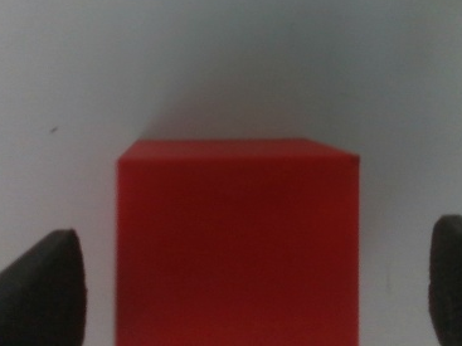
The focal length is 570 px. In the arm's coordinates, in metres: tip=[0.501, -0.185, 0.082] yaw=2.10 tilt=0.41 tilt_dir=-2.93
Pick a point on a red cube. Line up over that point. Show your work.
Red cube: at (237, 239)
Where the gripper would land: (267, 258)
Offset right in the image ≈ -0.006 m
Offset up in the image ≈ 0.004 m
Image right, in the arm's axes = (cos(yaw), sin(yaw)) = (cos(2.10), sin(2.10)) = (-0.505, 0.863)
Image up, in the arm's axes = (-sin(yaw), cos(yaw)) = (-0.863, -0.505)
Move = offset right × image right + offset up × image up = -0.006 × (-0.505, 0.863) + 0.004 × (-0.863, -0.505) = (0.000, -0.007) m
New position = tip + move = (0.501, -0.185) + (0.000, -0.007) = (0.501, -0.192) m
Length of the move = √(0.000² + (-0.007)²) = 0.007 m
Lined up before the move (within 0.02 m)? 0.007 < 0.02, so yes
